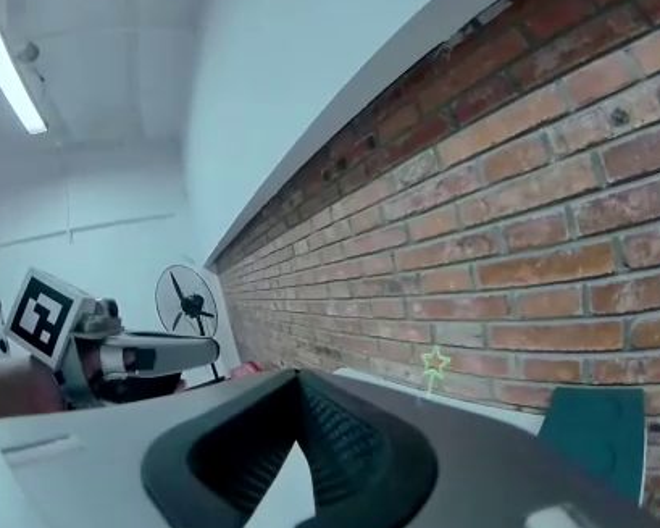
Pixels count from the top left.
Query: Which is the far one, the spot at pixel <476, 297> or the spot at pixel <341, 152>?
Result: spot at pixel <341, 152>
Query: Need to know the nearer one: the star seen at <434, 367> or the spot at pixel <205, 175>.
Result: star seen at <434, 367>
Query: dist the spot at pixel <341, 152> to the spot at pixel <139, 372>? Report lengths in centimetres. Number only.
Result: 65.7
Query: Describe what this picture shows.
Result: A tilted wide-angle view shows dark, ridged gripper fingers in front of a brick wall, with a star-shaped outline near the wall, a dark green panel at the right, and a fan and a device with a black-and-white marker at the left.
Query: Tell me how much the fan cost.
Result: I can't tell the fan's price from the photo.
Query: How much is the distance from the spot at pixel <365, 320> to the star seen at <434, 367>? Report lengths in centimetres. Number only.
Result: 23.4
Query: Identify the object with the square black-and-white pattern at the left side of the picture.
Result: It is a white cube-like block with a black-and-white square marker on its face.
